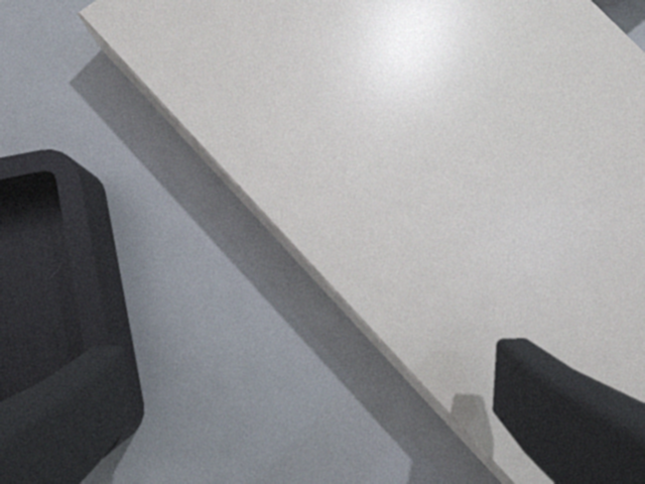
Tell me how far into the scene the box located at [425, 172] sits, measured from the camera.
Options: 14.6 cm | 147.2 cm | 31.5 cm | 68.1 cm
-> 14.6 cm
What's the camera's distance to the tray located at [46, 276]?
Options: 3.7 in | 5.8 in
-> 5.8 in
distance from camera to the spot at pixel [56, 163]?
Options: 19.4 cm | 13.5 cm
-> 13.5 cm
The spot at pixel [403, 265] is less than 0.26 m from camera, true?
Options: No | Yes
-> Yes
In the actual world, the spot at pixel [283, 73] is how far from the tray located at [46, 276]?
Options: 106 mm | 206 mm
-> 106 mm
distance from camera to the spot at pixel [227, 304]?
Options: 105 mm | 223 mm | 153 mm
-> 153 mm
